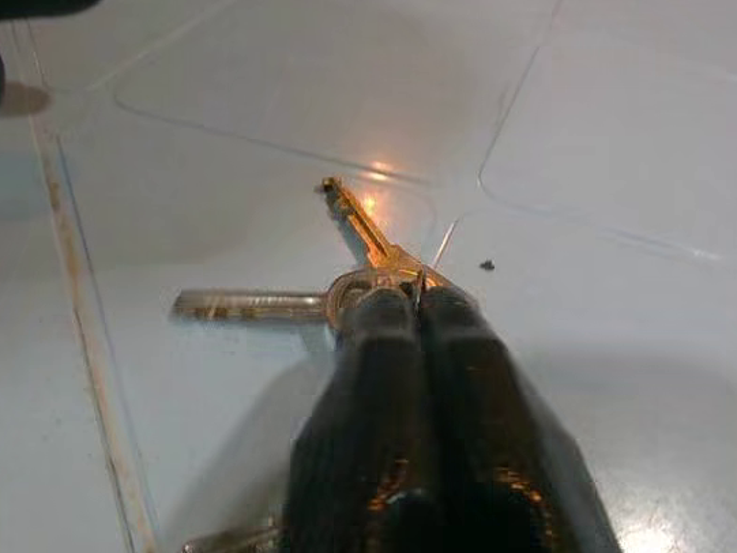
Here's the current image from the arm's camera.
<question>Need depth of the keys located at (349, 279) from the camera. Give it in mm.</question>
<answer>124 mm</answer>
<question>camera to the spot at pixel (297, 307) longer than camera to the spot at pixel (192, 534)?</question>
<answer>yes</answer>
<question>Let me check the distance from the keys located at (349, 279) to the spot at pixel (606, 338). Give it in mm.</question>
<answer>58 mm</answer>
<question>Can you estimate how far the spot at pixel (285, 315) is from the spot at pixel (322, 124) (mm)?</question>
<answer>67 mm</answer>
<question>So how far away from us is the spot at pixel (606, 338) in this picture (mm)?</question>
<answer>121 mm</answer>
<question>Which is farther away in this picture, the spot at pixel (147, 204) or the spot at pixel (631, 40)?</question>
<answer>the spot at pixel (631, 40)</answer>
